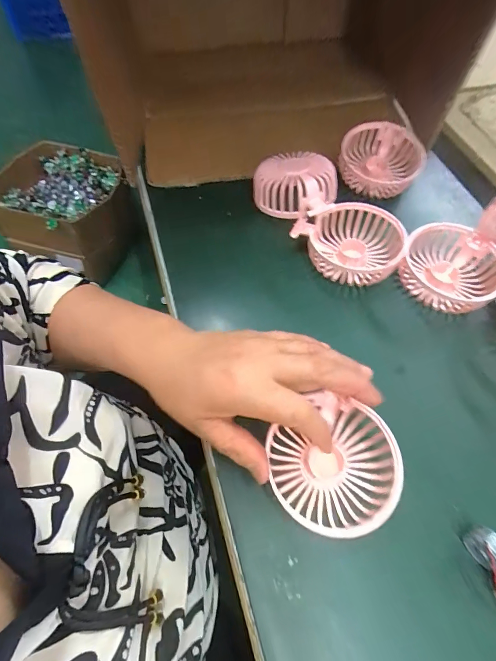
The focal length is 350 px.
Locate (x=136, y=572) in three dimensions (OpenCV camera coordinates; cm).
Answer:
(-8.4, 18.1, 26.1)

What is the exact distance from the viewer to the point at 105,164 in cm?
141.8

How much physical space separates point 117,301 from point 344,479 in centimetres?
23.9

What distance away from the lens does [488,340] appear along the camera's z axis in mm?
321

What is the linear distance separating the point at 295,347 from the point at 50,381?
0.173 meters

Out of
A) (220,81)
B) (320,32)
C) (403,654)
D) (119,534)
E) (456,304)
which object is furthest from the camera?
(320,32)

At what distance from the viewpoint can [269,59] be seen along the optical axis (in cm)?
55.4

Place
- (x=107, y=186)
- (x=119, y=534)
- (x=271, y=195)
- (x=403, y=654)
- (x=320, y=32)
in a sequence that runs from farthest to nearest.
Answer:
(x=107, y=186)
(x=320, y=32)
(x=271, y=195)
(x=119, y=534)
(x=403, y=654)

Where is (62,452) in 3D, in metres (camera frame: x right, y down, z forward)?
(-0.124, 0.082, 0.234)

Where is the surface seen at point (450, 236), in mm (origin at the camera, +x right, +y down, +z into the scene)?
(202, -94, 348)

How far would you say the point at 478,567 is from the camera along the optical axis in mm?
232

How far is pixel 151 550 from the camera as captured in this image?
291 mm

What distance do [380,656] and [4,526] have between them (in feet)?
0.751

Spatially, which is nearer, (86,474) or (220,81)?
(86,474)

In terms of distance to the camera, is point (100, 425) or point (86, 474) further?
point (100, 425)

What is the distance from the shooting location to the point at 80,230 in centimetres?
119.2

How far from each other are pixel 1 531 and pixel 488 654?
0.951 ft

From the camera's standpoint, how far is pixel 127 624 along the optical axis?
0.750 feet

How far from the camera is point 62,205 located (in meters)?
1.215

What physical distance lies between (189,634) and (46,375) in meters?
0.241

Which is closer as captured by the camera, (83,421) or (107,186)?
(83,421)

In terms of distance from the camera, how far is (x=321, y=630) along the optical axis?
21.3 cm

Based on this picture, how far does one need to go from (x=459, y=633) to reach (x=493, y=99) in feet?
1.843
